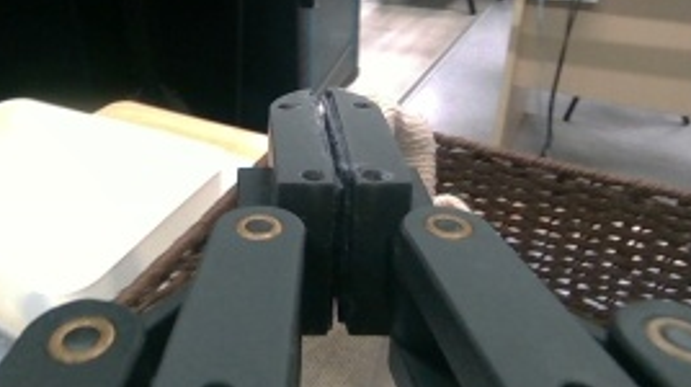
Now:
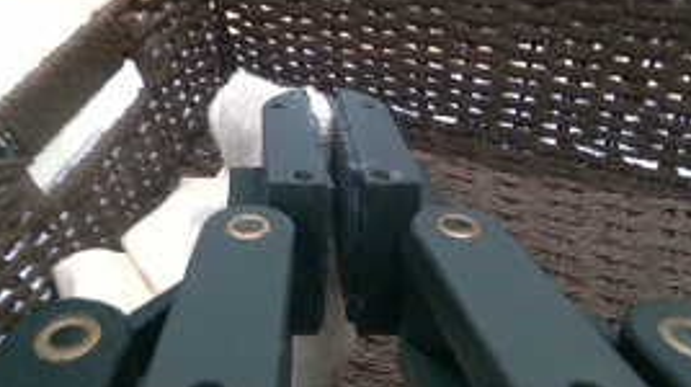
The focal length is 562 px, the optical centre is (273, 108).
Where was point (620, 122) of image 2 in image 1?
[616, 284]
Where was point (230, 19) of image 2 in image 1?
hidden
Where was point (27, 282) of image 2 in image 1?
hidden
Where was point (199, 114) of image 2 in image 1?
hidden
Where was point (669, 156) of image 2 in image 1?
hidden
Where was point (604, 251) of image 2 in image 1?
hidden
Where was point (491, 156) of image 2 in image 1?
hidden
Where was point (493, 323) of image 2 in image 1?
on the gripper
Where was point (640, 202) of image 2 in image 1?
hidden
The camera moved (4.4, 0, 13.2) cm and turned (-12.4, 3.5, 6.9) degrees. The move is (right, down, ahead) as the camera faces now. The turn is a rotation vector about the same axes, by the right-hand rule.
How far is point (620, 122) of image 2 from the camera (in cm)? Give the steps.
Match in image 1: (616, 284)
Lens distortion: small
Corrected for the turn = (616, 284) rotated by (12.4, -3.5, -6.9) degrees = (570, 117)
Shift in x = 570 - 620 = -50 px
Pixels from centre = 570 - 273 = 297 px
Depth = (focal length × move right - pixels from centre × move ahead) / shift = (562 × 4.4 - 297 × 13.2) / (-50) = (2472.8 - 3920.4) / (-50) = -1447.6 / (-50) = 29.0 cm
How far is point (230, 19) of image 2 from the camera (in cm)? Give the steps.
Match in image 1: hidden, so can't triangulate
Depth by eye ≈ 35.1 cm
